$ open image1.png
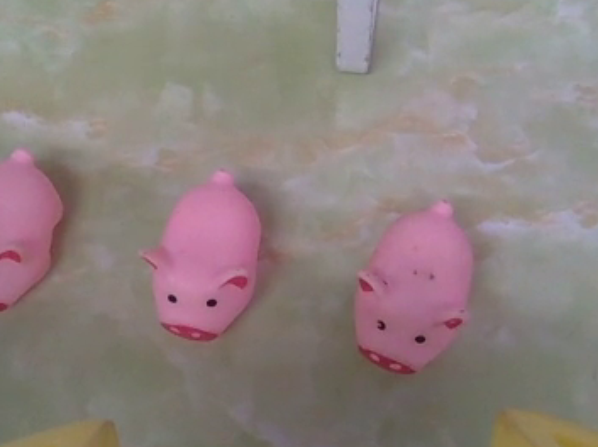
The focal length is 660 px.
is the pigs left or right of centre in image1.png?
Left.
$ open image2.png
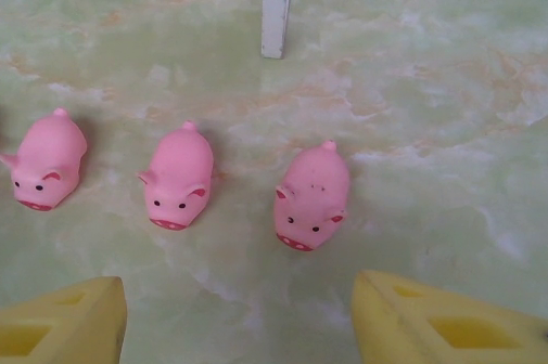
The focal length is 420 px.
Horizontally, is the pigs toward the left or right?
Left.
